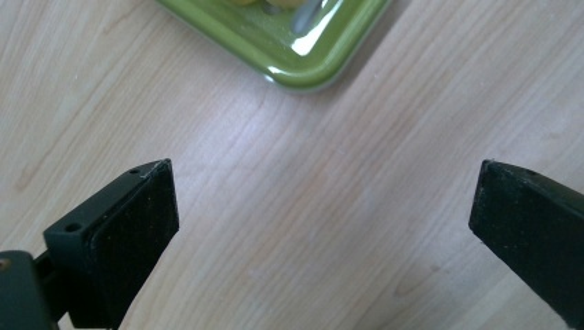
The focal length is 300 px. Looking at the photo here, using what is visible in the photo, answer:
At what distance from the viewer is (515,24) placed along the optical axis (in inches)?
5.67

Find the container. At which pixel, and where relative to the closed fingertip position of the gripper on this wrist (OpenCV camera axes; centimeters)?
[303,66], offset (-0.4, -5.1, 1.9)

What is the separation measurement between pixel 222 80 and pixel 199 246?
0.327 ft

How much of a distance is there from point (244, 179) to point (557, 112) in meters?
0.16

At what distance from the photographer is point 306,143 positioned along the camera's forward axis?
6.47 inches

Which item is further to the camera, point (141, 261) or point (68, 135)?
point (68, 135)

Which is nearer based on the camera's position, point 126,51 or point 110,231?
point 110,231

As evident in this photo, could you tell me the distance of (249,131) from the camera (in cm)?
16.7

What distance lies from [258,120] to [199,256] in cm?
9.1

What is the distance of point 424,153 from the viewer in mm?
157

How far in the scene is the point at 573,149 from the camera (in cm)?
14.8

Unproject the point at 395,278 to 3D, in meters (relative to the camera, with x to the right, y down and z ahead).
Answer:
(0.059, 0.064, 0.169)

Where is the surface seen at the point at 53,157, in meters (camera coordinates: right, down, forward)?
(-0.152, -0.005, 0.189)

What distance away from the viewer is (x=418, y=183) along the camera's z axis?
6.30 inches

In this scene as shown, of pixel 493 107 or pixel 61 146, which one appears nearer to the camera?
pixel 493 107

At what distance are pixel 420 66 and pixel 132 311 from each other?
0.747ft

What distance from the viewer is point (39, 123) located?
187 mm

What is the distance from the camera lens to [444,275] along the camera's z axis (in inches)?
6.53
